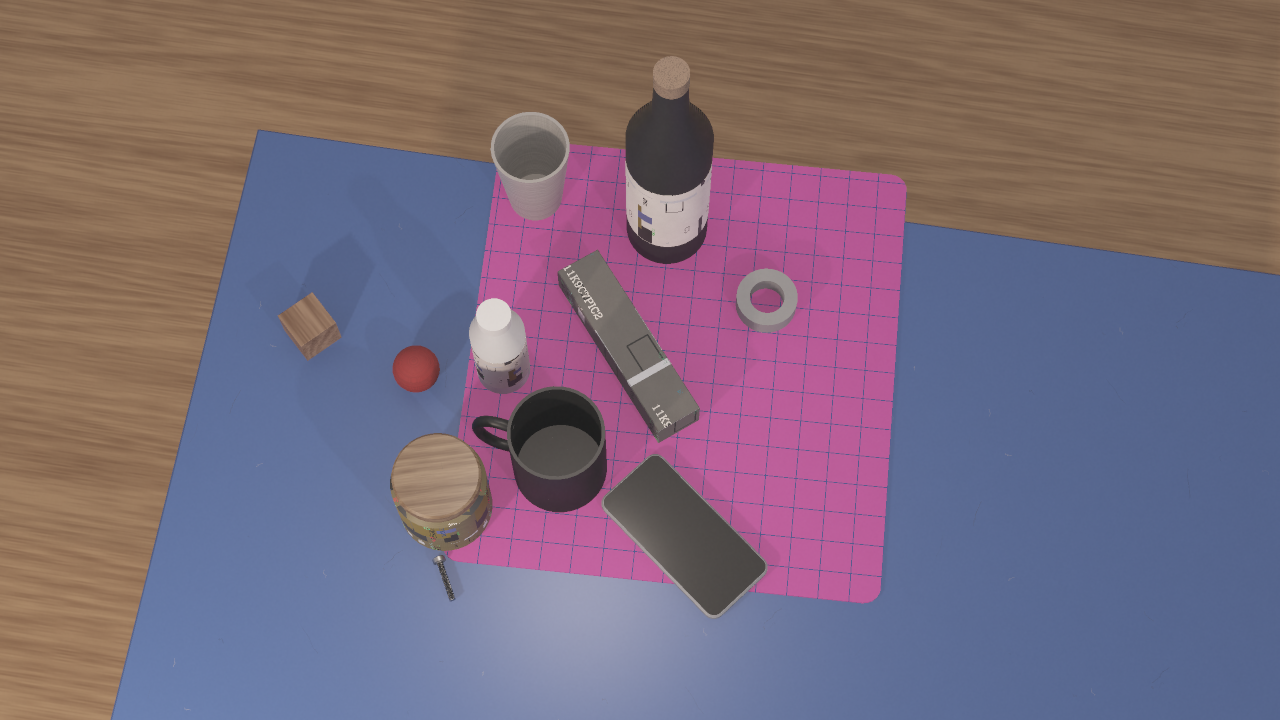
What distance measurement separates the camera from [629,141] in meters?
1.697

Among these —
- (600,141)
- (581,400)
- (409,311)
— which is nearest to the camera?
(581,400)

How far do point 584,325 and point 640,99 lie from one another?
0.898m

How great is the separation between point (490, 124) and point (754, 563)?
3.533ft

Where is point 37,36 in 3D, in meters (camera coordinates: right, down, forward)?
(-0.820, -0.440, 2.712)

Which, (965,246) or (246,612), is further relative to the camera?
(965,246)

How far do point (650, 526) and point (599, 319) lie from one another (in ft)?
0.638

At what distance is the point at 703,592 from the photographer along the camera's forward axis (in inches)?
68.85

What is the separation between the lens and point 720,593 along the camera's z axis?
174.8cm

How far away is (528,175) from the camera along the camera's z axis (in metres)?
1.894

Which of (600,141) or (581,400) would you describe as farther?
(600,141)

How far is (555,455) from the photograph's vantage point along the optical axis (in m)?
1.797

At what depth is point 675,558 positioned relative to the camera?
69.27 inches

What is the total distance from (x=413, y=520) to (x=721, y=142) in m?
1.093

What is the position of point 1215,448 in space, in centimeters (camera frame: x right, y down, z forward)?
(52.2, 8.0, 180.6)

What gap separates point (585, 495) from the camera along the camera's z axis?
1758 millimetres

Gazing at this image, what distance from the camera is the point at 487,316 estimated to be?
1703 mm

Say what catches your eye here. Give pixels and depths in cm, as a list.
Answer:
- block (309, 326): 180.6 cm
